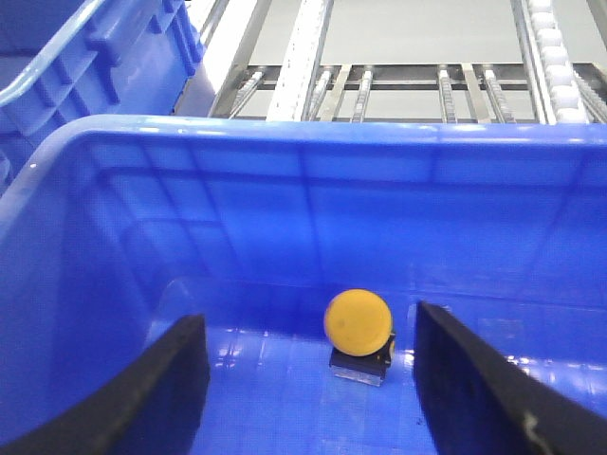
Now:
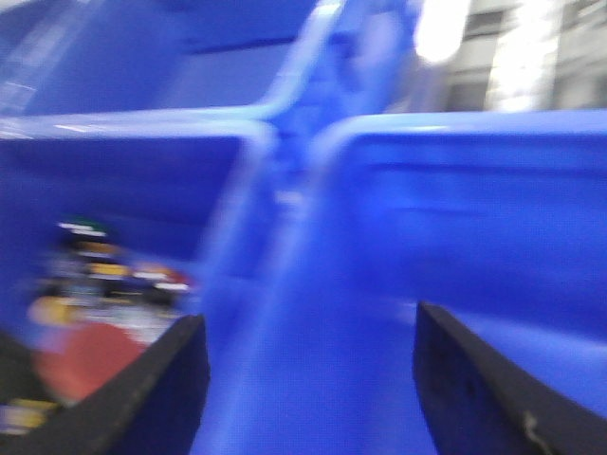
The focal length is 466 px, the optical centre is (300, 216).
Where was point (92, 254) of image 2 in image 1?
out of view
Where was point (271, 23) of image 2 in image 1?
[32, 30]
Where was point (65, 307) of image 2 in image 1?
out of view
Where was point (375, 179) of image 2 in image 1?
[112, 186]
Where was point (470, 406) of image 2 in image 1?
on the gripper
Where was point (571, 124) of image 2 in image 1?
[281, 130]
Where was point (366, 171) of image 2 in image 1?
[100, 176]
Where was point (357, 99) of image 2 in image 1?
[113, 110]
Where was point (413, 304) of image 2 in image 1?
[168, 325]
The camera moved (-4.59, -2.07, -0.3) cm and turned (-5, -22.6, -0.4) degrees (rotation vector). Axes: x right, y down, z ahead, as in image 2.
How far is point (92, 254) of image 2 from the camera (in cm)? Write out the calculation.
Match in image 1: out of view, so can't triangulate
Depth: about 55.6 cm
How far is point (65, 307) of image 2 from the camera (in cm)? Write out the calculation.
Match in image 1: out of view, so can't triangulate
Depth: about 52.8 cm
